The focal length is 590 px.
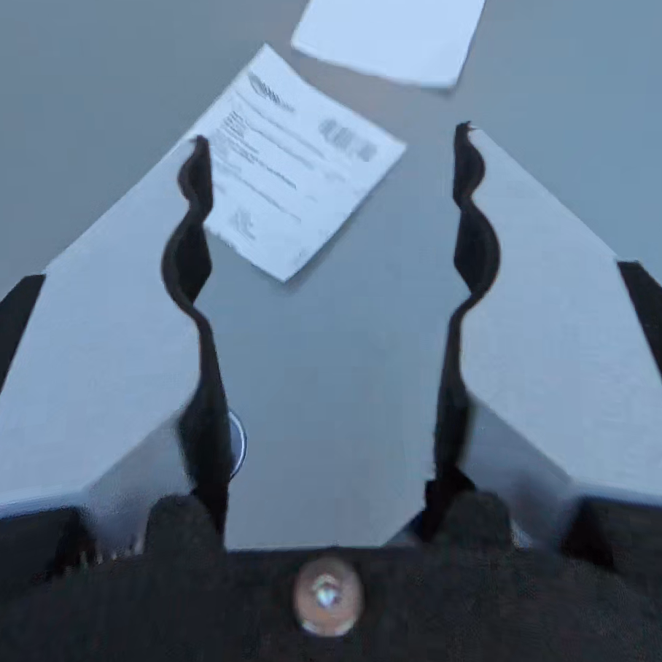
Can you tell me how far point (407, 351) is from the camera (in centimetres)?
28.7

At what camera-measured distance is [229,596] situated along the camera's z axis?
0.188 ft

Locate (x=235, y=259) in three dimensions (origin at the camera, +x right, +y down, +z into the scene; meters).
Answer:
(-0.049, -0.038, 0.298)

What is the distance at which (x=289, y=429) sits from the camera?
28.2 centimetres

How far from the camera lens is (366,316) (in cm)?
29.0

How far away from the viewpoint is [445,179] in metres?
0.302

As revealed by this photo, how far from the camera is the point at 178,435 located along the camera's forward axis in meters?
0.074

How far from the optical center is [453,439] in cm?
8.3

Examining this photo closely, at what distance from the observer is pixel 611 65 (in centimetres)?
31.2

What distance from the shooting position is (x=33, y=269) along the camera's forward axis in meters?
0.300
